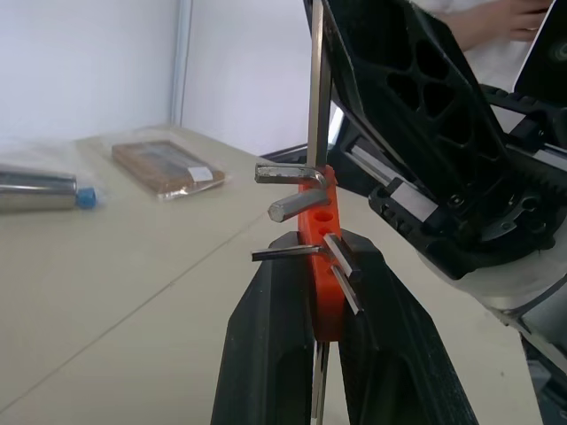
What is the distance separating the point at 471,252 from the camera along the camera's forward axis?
0.10 meters

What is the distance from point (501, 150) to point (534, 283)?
52 mm

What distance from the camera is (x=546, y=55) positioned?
0.11m

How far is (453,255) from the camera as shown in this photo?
100 millimetres

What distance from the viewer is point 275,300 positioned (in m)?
0.07

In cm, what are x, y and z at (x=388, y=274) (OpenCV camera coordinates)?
(2.1, 1.3, 7.3)

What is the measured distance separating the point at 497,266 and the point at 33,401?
30.3 centimetres

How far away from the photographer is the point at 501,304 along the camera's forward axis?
0.12 metres

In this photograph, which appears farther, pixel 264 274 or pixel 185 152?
pixel 185 152

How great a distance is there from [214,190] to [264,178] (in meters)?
0.55

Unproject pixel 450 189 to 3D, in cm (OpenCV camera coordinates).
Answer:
(3.9, -0.6, 8.5)

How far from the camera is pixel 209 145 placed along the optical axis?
794mm

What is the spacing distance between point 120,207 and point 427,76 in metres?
0.49

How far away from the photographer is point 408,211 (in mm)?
106

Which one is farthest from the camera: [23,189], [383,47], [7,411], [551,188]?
[23,189]

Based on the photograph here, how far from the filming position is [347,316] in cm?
6.9

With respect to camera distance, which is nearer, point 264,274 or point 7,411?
point 264,274

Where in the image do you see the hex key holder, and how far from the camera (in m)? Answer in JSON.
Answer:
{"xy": [321, 266], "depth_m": 0.075}
